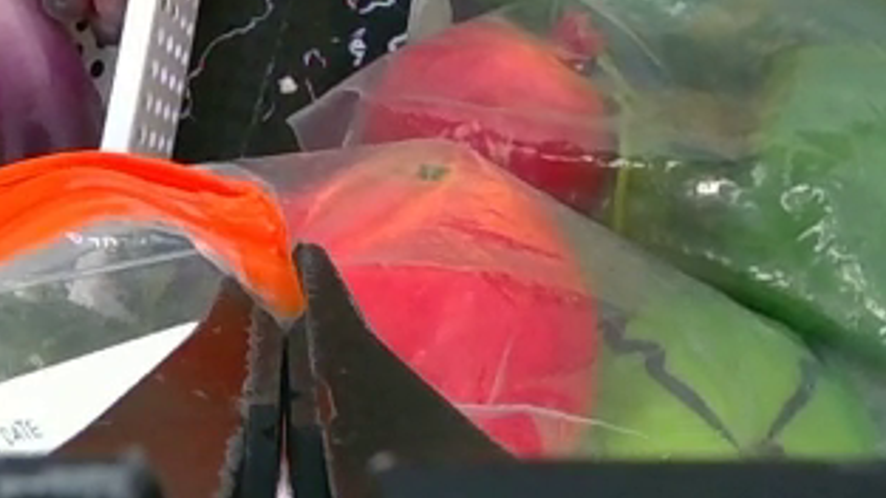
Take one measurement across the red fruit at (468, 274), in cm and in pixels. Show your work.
Physical span ≈ 6.6 cm
Endpoints: (349, 167), (593, 387)
Apparent span = √((593 − 349)² + (387 − 167)²) = 329 px
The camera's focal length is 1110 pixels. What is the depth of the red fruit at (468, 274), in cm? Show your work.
Depth = focal length × physical span / apparent span = 1110 × 6.6 / 329 = 22.3 cm
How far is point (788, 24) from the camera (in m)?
0.302
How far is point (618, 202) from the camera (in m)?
0.294
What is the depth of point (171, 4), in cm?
39.0
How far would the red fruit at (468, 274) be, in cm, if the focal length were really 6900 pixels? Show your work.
Depth = focal length × physical span / apparent span = 6900 × 6.6 / 329 = 138.4 cm
